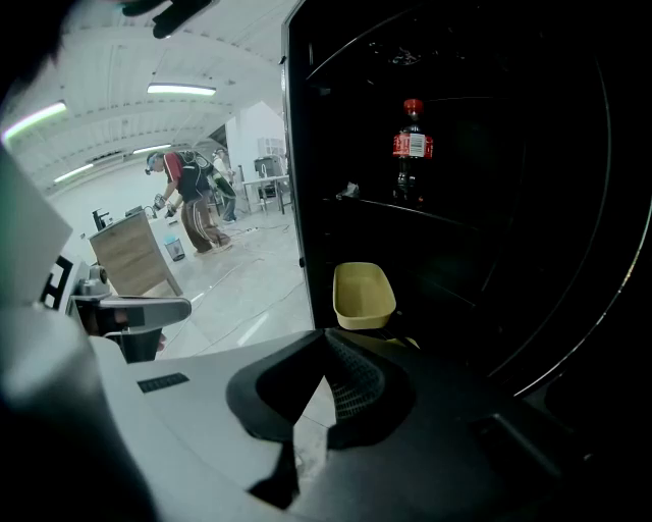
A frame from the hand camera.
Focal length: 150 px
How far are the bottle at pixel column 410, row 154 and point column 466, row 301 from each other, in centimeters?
35.6 centimeters
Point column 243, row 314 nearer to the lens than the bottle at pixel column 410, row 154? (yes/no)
no
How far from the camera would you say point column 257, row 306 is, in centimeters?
92.2 centimeters
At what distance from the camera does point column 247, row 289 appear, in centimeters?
107.3 centimeters
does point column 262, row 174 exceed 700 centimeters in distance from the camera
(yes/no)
no
